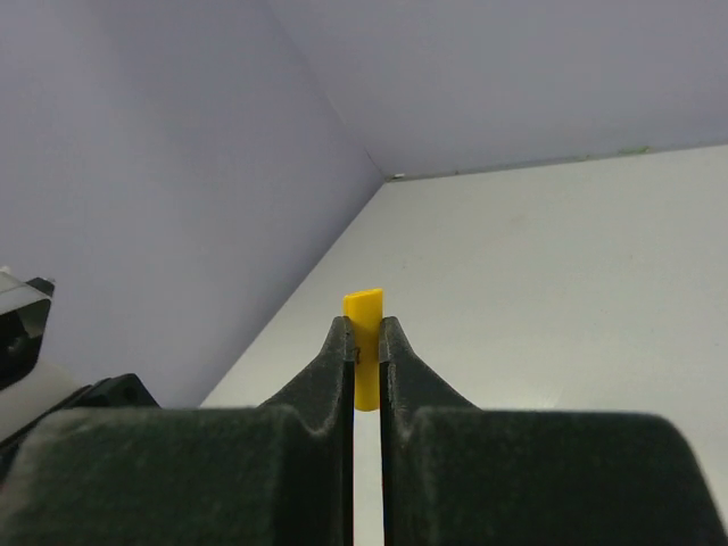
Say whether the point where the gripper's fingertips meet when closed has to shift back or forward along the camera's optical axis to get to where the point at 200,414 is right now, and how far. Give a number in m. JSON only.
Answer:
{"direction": "back", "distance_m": 0.114}

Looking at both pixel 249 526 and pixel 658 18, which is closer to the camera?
pixel 249 526

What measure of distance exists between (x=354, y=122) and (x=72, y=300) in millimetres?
584

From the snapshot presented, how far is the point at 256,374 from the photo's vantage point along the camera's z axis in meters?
0.701

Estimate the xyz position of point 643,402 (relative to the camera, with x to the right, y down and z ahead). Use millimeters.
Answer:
(215, 97, 349)

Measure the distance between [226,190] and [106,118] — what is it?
0.200 metres

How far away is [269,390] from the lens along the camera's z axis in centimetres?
65.1

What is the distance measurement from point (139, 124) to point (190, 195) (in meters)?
0.125

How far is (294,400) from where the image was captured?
0.081 metres

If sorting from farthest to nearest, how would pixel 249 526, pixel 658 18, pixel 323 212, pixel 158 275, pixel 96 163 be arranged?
pixel 323 212
pixel 158 275
pixel 96 163
pixel 658 18
pixel 249 526

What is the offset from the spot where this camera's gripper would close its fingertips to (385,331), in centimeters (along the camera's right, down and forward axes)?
(0.5, -0.1, -2.2)

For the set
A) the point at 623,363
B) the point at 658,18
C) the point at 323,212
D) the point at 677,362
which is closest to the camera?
the point at 677,362

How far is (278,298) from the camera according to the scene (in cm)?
84.3

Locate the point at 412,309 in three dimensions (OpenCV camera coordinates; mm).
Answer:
(54, 41, 593)

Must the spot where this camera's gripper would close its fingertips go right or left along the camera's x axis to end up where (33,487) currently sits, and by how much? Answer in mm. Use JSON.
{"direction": "left", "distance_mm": 23}

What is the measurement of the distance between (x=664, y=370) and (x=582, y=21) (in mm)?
402

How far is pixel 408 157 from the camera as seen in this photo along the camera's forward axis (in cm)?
87.4

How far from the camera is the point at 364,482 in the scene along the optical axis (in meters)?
0.443

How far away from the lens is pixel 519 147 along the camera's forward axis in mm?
699

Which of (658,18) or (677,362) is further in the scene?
(658,18)

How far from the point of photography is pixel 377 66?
2.441ft

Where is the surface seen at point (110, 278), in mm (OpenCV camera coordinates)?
(-392, -1, 665)

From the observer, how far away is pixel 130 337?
690 mm

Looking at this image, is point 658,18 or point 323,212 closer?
point 658,18

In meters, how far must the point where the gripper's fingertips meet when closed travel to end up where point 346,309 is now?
0.010

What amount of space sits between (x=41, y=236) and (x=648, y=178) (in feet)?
2.580

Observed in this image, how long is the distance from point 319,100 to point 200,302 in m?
0.436
